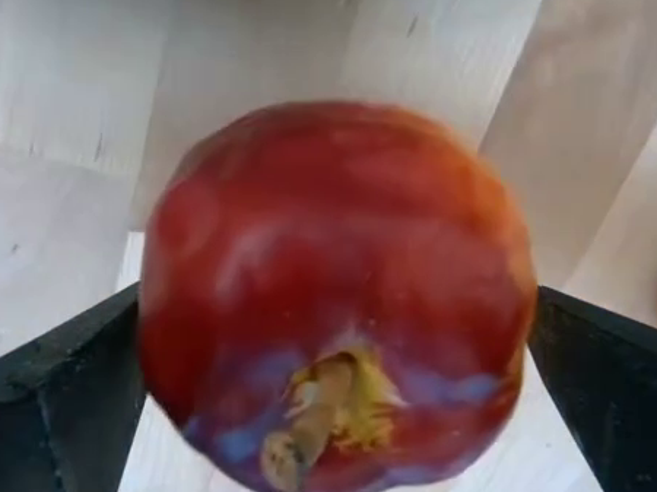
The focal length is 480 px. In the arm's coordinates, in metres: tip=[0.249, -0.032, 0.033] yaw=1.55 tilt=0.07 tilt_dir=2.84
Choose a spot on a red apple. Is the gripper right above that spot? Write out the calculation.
Red apple: at (337, 297)
Where the gripper would land: (352, 315)
Error right in the picture: about -0.006 m
Error up in the picture: about 0.020 m
Picture right, in the arm's axes = (cos(yaw), sin(yaw)) = (cos(1.55), sin(1.55)) = (0.021, 1.000)
Picture up, in the arm's axes = (-sin(yaw), cos(yaw)) = (-1.000, 0.021)
Move = error right * picture right + error up * picture up = -0.006 * (0.021, 1.000) + 0.020 * (-1.000, 0.021) = (-0.020, -0.006) m
Target = tip + move = (0.249, -0.032) + (-0.020, -0.006) = (0.229, -0.038) m
Distance to move = sqrt((-0.020)^2 + (-0.006)^2) = 0.021 m
Lined up (within 0.02 m)? 0.021 >= 0.02, so no
